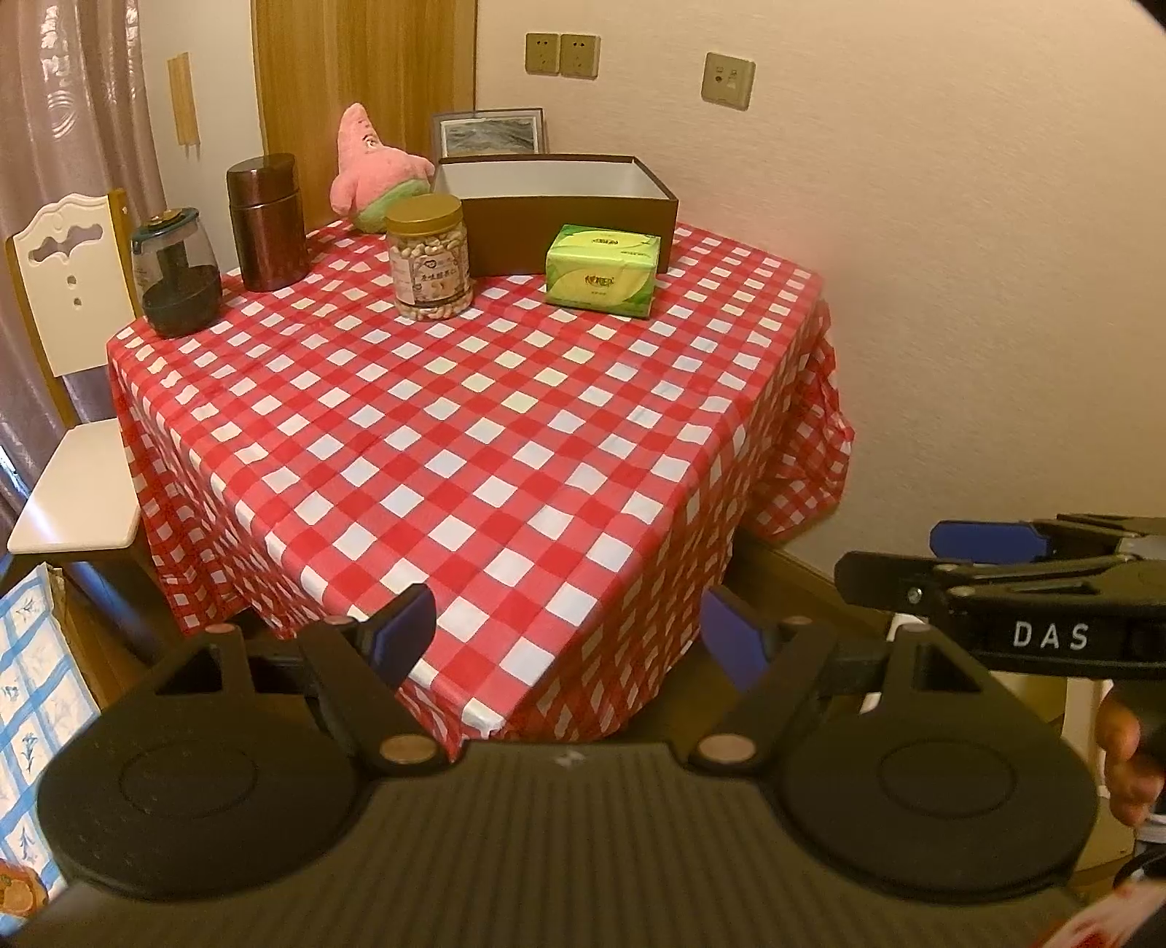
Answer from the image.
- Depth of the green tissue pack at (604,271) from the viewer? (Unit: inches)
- 24.4 inches
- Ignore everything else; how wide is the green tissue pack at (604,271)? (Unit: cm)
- 13.4 centimetres
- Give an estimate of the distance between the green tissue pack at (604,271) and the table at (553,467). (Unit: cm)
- 28.0 centimetres
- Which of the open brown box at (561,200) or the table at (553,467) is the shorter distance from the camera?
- The table
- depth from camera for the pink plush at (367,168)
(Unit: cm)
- 75.3 centimetres
